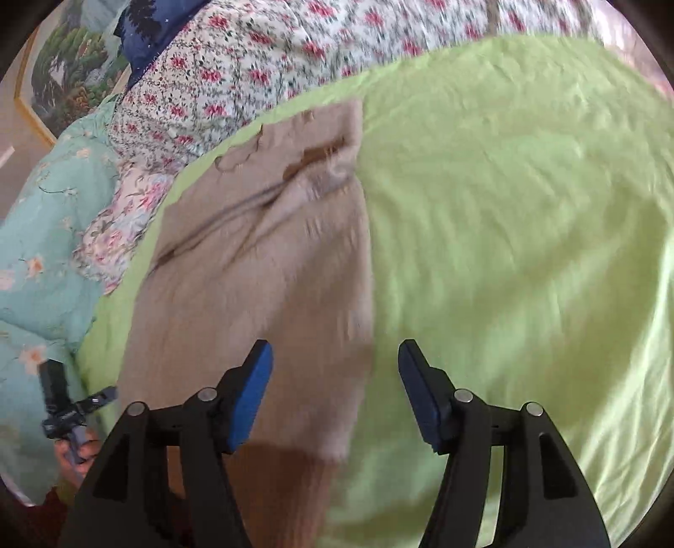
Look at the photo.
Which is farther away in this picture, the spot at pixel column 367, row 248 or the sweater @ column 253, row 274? the sweater @ column 253, row 274
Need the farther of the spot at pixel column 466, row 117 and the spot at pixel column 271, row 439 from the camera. the spot at pixel column 466, row 117
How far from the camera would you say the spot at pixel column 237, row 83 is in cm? 44.8 centimeters
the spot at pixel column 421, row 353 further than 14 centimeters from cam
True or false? false
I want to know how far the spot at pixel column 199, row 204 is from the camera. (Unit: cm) 41.2 centimeters
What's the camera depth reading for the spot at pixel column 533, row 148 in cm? 14.9 centimeters
